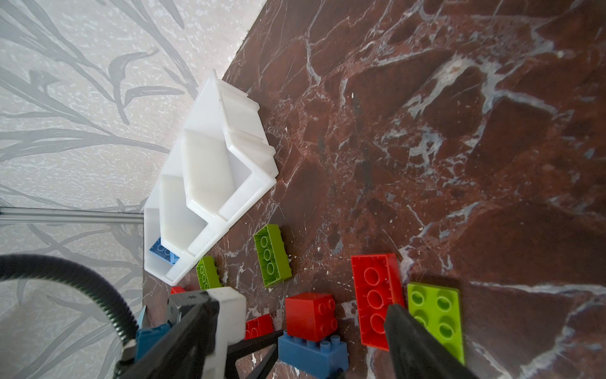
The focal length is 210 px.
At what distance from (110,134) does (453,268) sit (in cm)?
73.2

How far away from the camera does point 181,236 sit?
15.13 inches

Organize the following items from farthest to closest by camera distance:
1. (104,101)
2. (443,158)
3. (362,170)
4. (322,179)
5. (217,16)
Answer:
(104,101)
(217,16)
(322,179)
(362,170)
(443,158)

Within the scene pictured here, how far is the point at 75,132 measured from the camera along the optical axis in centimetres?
51.7

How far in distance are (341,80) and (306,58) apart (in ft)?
0.239

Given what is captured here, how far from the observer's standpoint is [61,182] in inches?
24.46

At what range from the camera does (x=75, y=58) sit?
402mm

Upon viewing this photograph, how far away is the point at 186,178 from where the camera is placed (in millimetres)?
319

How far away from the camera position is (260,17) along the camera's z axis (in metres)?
0.382

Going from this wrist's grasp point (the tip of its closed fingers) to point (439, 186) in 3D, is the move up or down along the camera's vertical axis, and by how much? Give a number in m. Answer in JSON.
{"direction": "up", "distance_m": 0.054}

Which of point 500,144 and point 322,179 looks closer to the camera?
point 500,144

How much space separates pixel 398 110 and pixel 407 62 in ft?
0.137

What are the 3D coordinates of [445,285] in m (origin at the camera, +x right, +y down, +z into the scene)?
(0.110, 0.065, 0.156)

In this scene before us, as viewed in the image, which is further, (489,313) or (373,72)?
(373,72)

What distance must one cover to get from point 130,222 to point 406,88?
3.333ft

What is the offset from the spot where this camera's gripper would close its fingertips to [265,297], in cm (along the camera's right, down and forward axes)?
(-3.8, 8.4, 19.3)

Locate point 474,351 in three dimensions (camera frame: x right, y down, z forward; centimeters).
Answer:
(11.8, 9.9, 14.0)

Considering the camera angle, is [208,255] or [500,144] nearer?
[500,144]

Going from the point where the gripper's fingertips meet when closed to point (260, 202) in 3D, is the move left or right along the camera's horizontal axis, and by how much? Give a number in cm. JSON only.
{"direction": "left", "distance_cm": 5.0}

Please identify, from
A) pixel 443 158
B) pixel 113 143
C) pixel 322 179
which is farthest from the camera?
pixel 113 143

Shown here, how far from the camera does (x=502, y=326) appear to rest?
133mm

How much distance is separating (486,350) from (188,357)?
0.177m

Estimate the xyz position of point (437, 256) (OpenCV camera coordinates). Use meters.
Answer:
(0.108, 0.047, 0.161)

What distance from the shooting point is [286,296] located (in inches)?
10.34

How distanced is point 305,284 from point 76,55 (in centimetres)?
56.1

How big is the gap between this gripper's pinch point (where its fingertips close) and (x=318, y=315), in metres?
0.120

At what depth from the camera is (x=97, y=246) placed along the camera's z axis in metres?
0.755
